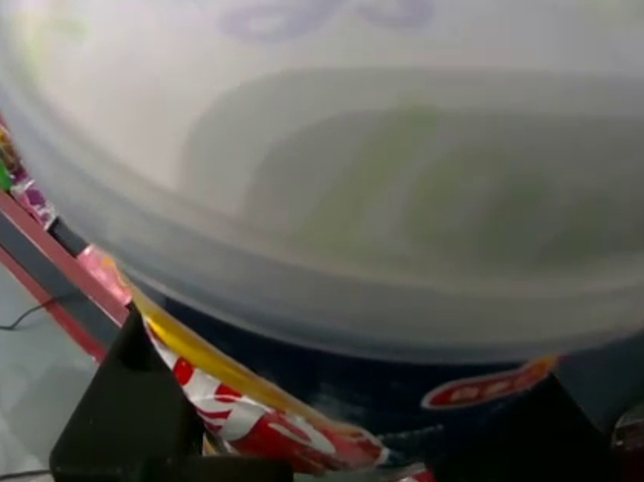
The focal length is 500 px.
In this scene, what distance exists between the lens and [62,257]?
712mm

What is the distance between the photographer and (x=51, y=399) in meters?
1.063

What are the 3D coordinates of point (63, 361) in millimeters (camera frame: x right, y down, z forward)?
(-587, 276, 1100)

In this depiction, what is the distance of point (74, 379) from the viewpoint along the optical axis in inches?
42.74

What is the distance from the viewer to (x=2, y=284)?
1.163 meters

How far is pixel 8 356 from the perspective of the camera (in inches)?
43.05

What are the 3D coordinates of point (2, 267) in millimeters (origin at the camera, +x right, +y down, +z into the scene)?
(-794, 68, 1184)

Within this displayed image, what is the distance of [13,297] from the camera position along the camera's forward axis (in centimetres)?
115.2

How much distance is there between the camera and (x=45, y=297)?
107.2 cm

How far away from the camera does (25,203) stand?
0.725 meters

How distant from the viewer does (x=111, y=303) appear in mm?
683
